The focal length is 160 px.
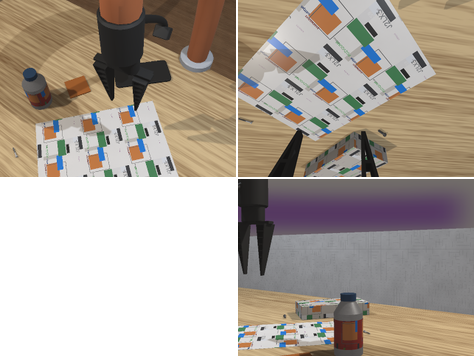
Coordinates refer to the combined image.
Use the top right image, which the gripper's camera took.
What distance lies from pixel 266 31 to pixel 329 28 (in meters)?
0.087

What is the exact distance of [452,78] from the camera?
279 millimetres

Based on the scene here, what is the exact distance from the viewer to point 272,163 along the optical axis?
18.06 inches

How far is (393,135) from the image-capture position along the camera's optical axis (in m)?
0.379

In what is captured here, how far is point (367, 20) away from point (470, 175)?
58.8cm

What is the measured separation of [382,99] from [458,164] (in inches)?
14.24

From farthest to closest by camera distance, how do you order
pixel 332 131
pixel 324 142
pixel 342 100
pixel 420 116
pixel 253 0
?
pixel 324 142 > pixel 332 131 > pixel 420 116 > pixel 342 100 > pixel 253 0

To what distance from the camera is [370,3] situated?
20.3cm

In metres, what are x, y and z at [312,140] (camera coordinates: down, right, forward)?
(0.123, -0.102, 0.390)

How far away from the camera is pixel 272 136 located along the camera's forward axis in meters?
0.376

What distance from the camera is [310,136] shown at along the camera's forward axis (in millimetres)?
377

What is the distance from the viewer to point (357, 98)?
304mm

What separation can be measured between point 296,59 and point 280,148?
0.882 feet

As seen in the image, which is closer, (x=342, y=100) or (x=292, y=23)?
(x=292, y=23)

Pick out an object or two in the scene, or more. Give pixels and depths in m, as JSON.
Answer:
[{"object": "box", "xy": [344, 159], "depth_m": 0.370}, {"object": "bolt", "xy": [383, 133], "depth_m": 0.366}]

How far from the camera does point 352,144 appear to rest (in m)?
0.348

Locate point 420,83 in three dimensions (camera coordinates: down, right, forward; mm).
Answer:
(-9, 112, 284)

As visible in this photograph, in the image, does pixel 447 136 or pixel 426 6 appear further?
pixel 447 136
